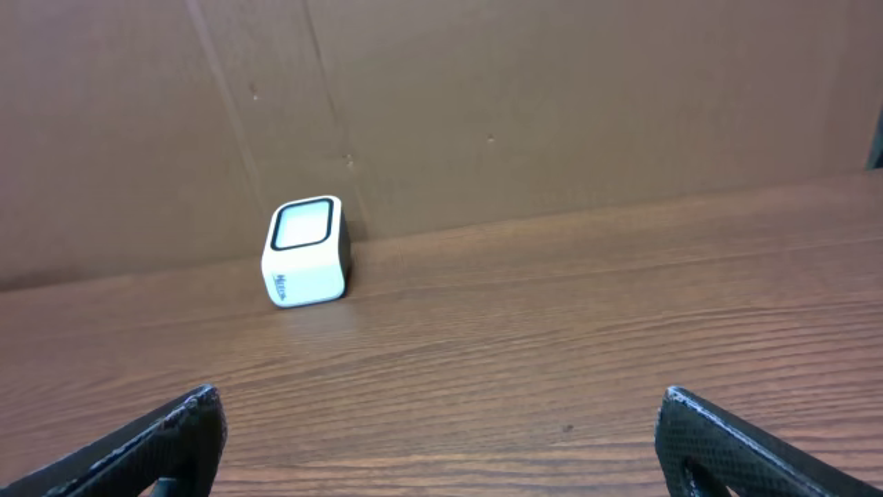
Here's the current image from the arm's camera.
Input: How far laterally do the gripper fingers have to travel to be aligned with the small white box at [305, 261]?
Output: 14.8 centimetres to the left
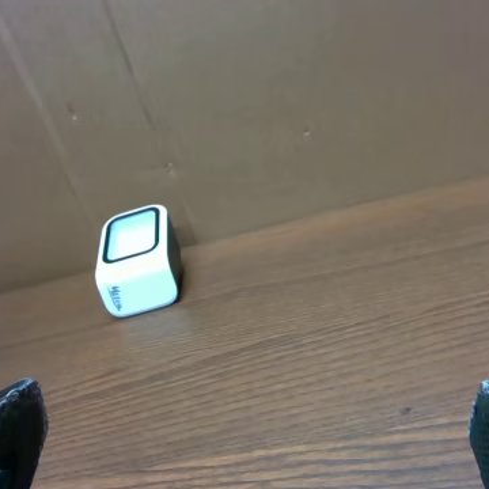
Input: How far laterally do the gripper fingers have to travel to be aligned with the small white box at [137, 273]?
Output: 13.5 centimetres to the left
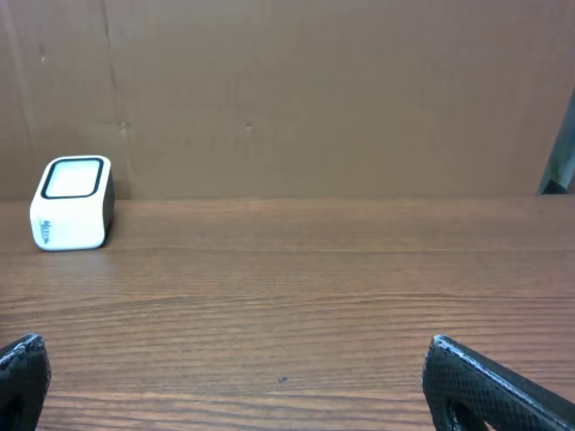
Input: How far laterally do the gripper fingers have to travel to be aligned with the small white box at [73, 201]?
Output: 20.3 centimetres to the left
